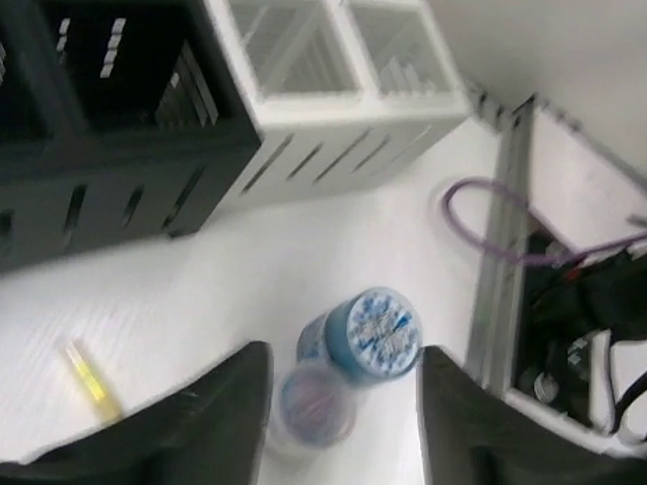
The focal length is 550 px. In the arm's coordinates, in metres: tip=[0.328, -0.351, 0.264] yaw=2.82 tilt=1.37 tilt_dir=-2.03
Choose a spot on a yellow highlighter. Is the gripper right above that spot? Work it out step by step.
Yellow highlighter: pixel (109, 409)
Where the gripper would land: (144, 459)
Gap right in the picture ≈ -0.027 m
Gap up in the picture ≈ 0.027 m
Picture right, in the arm's axes = (cos(yaw), sin(yaw)) = (cos(2.82), sin(2.82)) = (-0.949, 0.316)
Picture up, in the arm's axes = (-sin(yaw), cos(yaw)) = (-0.316, -0.949)
Move = gap right × picture right + gap up × picture up = -0.027 × (-0.949, 0.316) + 0.027 × (-0.316, -0.949) = (0.017, -0.034) m
Target = tip + move = (0.328, -0.351) + (0.017, -0.034) = (0.345, -0.385) m
Distance to move = √(0.017² + (-0.034)²) = 0.038 m
Lined up (within 0.02 m)? 0.038 ≥ 0.02, so no
